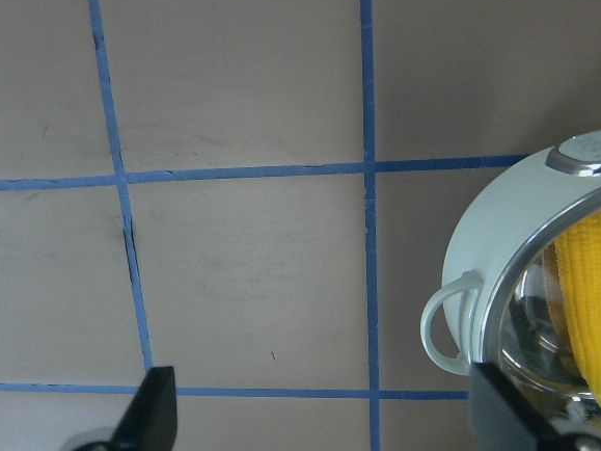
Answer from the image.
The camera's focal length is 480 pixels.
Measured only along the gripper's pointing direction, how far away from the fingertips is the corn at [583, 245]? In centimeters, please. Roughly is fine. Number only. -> 18
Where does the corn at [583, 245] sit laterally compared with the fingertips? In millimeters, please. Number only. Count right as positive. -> 204
